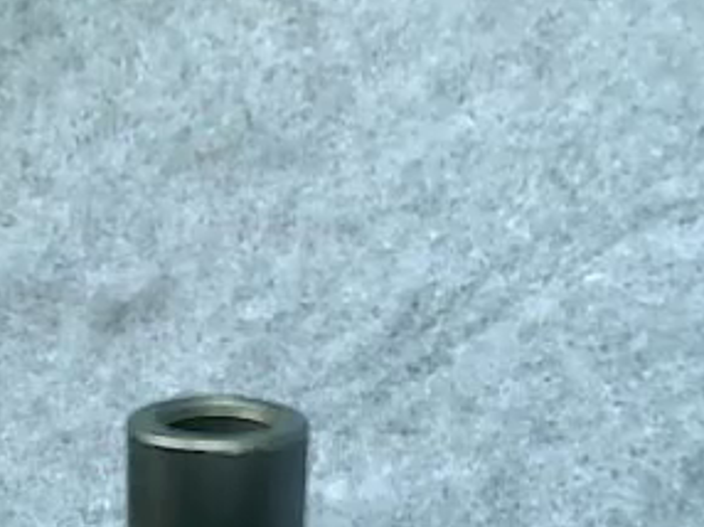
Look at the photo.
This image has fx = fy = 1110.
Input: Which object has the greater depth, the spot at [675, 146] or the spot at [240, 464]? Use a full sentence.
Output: Between the spot at [675, 146] and the spot at [240, 464], the object deeper in the scene is the spot at [675, 146].
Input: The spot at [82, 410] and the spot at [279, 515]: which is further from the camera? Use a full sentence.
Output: Of the spot at [82, 410] and the spot at [279, 515], the one with the larger depth is the spot at [82, 410].
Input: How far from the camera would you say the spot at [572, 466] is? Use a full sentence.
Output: In this image, the depth of the spot at [572, 466] is roughly 17.5 centimeters.
